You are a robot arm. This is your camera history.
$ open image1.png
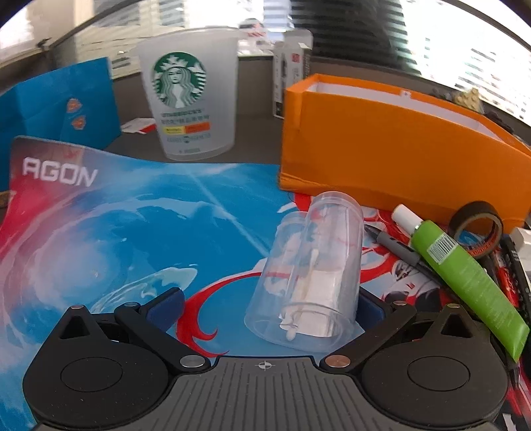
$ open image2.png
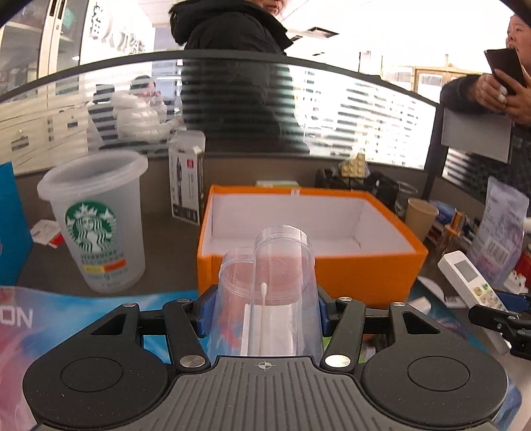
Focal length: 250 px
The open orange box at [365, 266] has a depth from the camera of 26.6 centimeters.
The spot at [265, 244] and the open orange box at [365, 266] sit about 18.0 centimeters from each other.
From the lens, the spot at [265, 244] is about 13.1 centimeters away.
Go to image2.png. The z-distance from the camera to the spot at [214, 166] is 51.0 centimeters.
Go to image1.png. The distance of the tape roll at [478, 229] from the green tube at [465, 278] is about 11.5 centimeters.
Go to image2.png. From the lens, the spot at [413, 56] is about 340.7 centimeters away.
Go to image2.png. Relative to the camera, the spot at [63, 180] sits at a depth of 26.1 centimeters.
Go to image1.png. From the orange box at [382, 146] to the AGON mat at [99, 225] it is 28.3 centimeters.
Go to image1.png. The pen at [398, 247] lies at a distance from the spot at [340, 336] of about 10.6 centimeters.
